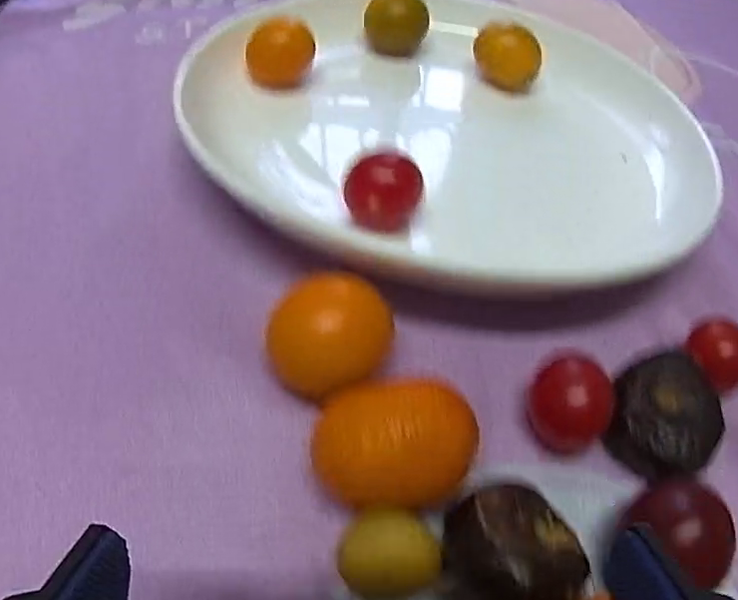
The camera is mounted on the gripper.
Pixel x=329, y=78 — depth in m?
0.315
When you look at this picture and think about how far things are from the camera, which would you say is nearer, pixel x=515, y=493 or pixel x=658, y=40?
pixel x=515, y=493
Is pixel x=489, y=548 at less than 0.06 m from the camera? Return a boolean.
false
